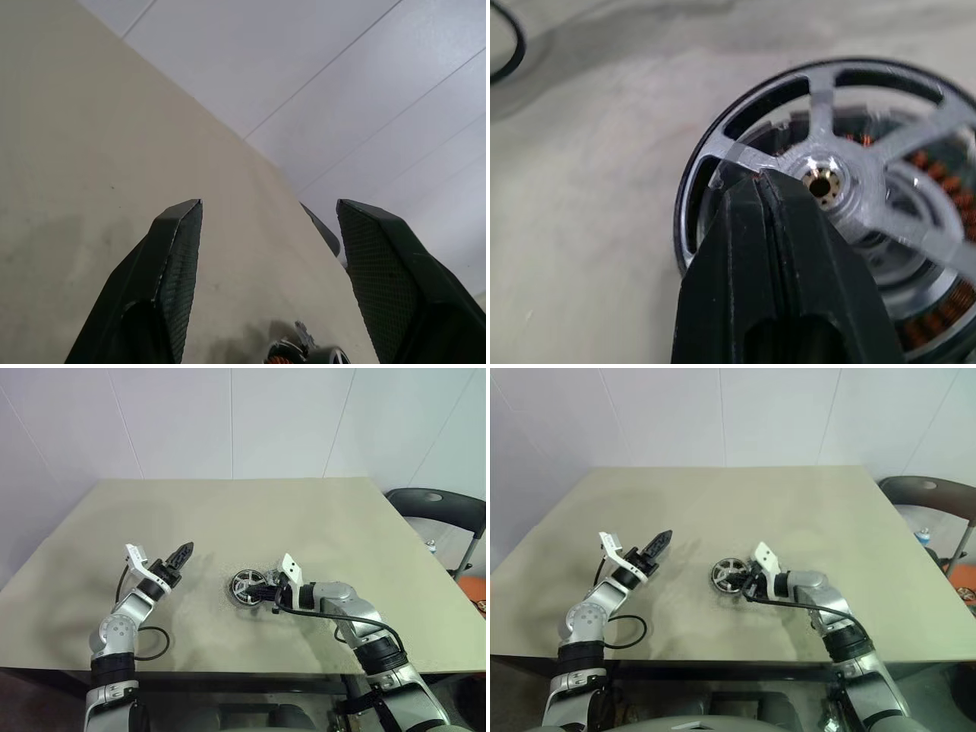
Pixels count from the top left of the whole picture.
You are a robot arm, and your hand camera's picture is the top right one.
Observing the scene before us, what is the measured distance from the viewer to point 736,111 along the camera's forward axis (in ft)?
0.411

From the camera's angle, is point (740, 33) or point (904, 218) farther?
point (740, 33)

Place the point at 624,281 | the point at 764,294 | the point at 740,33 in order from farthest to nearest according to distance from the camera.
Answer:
the point at 740,33, the point at 624,281, the point at 764,294

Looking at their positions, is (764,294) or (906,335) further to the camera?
(906,335)

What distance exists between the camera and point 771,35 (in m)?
0.223

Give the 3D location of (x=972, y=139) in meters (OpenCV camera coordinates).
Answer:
(0.060, -0.011, 0.104)

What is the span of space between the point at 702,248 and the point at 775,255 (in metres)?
0.013

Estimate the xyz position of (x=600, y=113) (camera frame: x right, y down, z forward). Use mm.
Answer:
(-72, -37, 218)

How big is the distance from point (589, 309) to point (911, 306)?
0.368 ft

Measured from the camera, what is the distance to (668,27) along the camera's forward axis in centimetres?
24.9

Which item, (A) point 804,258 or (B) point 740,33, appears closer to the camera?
(A) point 804,258

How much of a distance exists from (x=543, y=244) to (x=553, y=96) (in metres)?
0.099

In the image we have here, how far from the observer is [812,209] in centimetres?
7.5

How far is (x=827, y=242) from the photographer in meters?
0.069

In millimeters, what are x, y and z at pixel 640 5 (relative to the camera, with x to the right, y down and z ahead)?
(-62, -119, 270)

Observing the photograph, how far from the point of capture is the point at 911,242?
0.096 meters

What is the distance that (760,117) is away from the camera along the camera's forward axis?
0.122m

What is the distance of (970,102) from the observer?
0.108 meters

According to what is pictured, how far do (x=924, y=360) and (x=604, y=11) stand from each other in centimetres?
27.5

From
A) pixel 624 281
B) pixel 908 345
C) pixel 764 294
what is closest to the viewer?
pixel 764 294

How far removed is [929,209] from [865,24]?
0.477 feet

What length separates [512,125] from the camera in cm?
22.7
